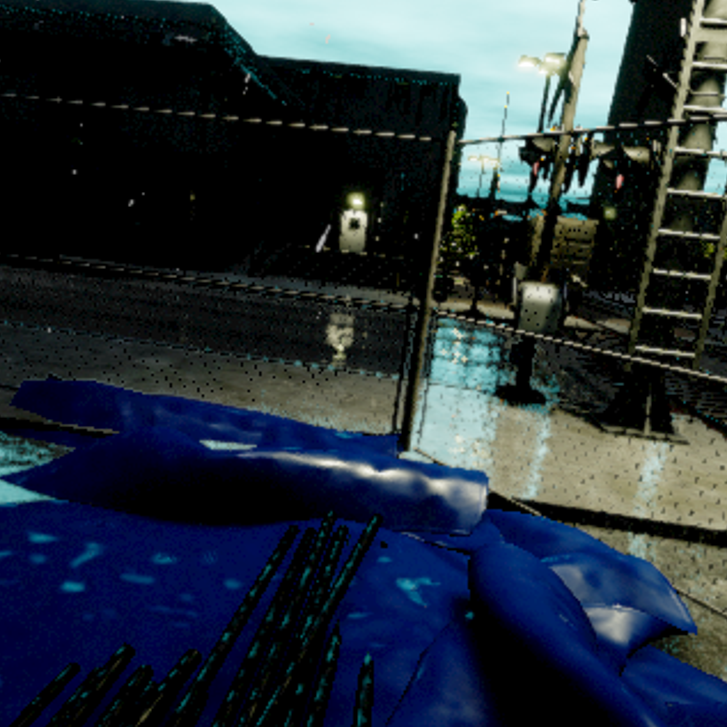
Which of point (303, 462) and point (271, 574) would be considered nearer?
point (271, 574)

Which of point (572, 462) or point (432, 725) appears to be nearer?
point (432, 725)

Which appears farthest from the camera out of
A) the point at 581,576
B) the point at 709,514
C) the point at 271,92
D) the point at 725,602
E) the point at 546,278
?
the point at 271,92

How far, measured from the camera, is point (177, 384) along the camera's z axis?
29.8 ft

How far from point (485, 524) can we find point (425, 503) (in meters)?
0.51

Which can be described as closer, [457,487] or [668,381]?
[457,487]

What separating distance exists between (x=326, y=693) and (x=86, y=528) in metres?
2.32

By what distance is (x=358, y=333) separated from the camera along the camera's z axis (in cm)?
1887

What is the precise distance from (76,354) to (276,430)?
4.49 m

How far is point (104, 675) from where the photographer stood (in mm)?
3056

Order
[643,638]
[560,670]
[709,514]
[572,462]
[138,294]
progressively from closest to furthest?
[560,670], [643,638], [709,514], [572,462], [138,294]

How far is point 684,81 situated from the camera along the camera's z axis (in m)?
8.72

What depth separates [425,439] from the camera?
7.98 metres

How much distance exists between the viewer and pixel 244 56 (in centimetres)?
3492

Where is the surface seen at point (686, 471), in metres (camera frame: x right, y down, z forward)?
(3.49, 1.19, 8.07)

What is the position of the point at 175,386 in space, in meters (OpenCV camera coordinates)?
(-2.33, 0.30, 8.95)

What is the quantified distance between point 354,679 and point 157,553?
1.74m

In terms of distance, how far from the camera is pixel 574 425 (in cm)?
970

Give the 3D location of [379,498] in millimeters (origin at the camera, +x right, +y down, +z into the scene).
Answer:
(111, 1016, 5419)

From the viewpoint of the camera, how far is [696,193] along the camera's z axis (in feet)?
29.2

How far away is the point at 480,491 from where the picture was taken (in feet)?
18.5

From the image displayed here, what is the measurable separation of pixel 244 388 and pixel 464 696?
6481mm

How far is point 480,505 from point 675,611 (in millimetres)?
1503
